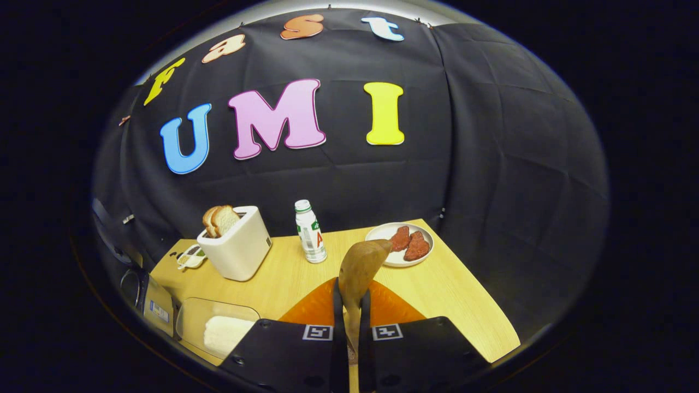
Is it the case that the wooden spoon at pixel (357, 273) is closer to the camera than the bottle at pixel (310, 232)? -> yes
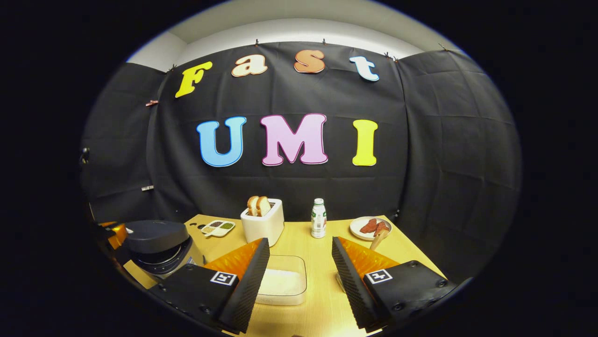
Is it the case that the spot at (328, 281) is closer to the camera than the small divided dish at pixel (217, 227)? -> yes
